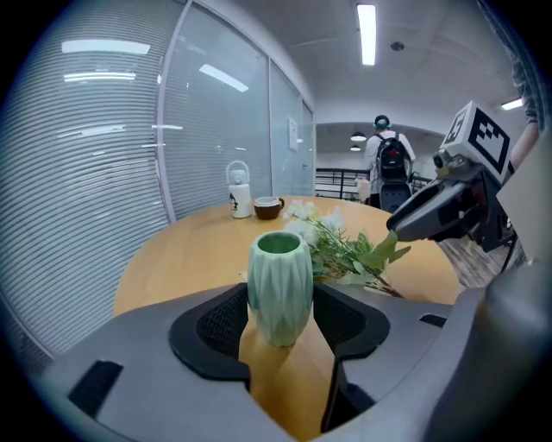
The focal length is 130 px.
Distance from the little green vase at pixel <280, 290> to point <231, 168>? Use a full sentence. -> Point <231, 168> and the little green vase at pixel <280, 290> sit about 49.6 centimeters from each other.
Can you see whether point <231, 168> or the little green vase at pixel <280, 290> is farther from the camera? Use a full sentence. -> Depth comparison of point <231, 168> and the little green vase at pixel <280, 290>: the farther is point <231, 168>.
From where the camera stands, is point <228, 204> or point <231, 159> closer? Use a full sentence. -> Weighing point <228, 204> against point <231, 159> for camera distance, the nearer is point <228, 204>.
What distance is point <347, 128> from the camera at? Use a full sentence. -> Point <347, 128> has a depth from the camera of 341.0 centimeters.
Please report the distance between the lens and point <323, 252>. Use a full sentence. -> Point <323, 252> has a depth from the camera of 14.3 centimeters.
